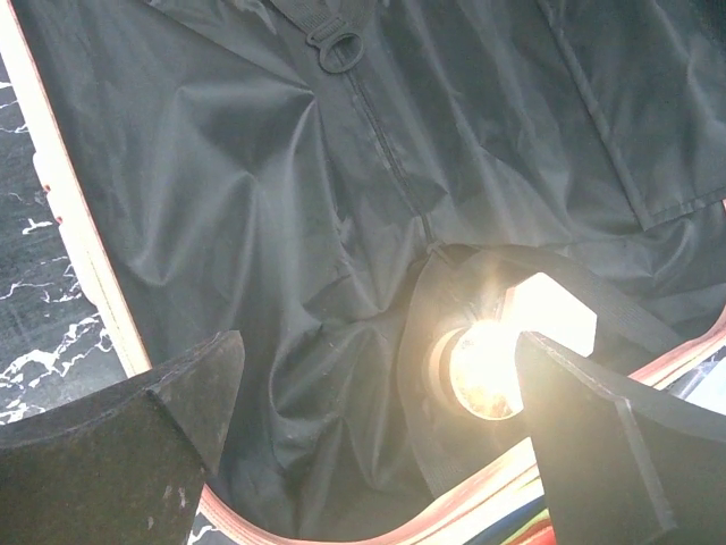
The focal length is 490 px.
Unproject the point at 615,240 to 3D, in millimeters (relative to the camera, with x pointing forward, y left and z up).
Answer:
(389, -205, 26)

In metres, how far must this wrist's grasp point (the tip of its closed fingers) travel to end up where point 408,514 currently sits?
0.138

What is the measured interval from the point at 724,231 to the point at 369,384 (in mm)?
278

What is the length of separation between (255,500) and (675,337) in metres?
0.273

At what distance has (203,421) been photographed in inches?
4.64

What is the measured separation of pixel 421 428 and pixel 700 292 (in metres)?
0.230

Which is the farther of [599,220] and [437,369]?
[599,220]

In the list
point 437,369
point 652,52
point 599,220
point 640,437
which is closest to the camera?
point 640,437

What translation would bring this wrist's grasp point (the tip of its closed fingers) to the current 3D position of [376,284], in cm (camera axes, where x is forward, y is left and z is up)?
(18.6, -0.5, 1.2)

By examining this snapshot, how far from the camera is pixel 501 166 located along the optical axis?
1.271ft

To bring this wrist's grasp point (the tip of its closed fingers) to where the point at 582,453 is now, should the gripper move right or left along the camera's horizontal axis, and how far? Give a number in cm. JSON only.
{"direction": "right", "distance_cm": 4.0}

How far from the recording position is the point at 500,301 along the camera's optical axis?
1.083 ft

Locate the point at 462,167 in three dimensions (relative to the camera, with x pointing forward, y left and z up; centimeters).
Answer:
(38.1, -7.8, 8.2)

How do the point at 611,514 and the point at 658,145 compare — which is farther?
the point at 658,145

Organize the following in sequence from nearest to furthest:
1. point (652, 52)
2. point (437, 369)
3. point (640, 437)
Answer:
point (640, 437), point (437, 369), point (652, 52)

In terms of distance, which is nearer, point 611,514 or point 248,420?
point 611,514

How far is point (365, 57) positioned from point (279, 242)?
0.173 m

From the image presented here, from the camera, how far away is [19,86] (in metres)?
0.218

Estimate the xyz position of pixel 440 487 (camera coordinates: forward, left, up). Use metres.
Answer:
(0.243, -0.039, -0.108)

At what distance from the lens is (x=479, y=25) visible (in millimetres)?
416

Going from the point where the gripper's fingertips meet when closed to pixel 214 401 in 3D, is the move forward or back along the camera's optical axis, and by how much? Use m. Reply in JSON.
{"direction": "back", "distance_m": 0.022}

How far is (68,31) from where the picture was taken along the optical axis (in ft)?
0.827

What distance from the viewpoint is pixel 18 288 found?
0.299 metres

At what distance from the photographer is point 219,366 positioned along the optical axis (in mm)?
129

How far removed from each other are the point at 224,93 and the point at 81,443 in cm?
25.7

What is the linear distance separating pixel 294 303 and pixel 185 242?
0.087 m

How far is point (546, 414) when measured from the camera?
0.386ft
